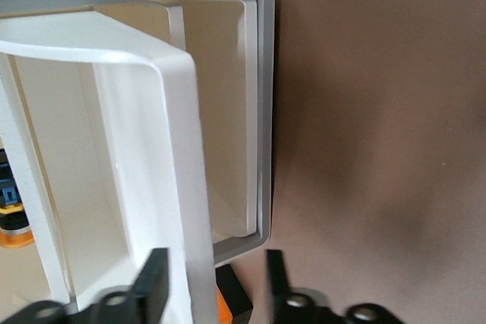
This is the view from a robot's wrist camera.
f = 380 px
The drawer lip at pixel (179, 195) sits 14 cm from the camera.
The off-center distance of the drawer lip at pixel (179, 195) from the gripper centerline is 1 cm left.
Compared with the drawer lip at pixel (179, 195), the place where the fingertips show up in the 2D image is lower.
